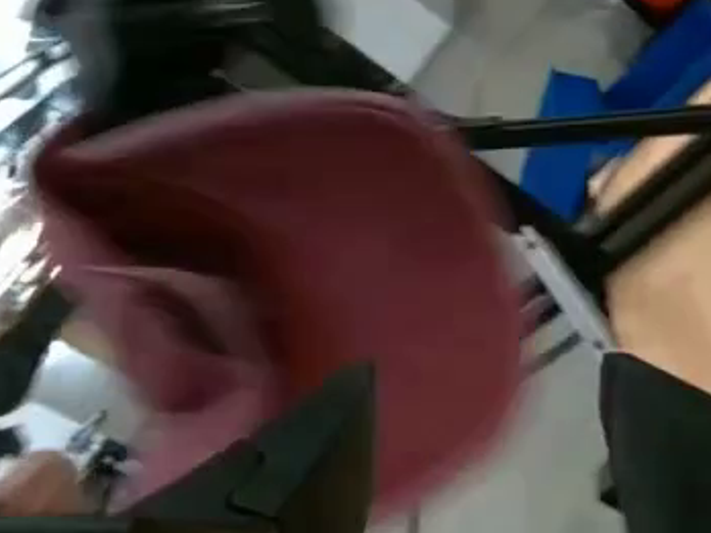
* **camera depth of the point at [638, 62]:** 96 in
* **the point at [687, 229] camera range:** 24 in
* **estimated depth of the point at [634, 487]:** 3 in
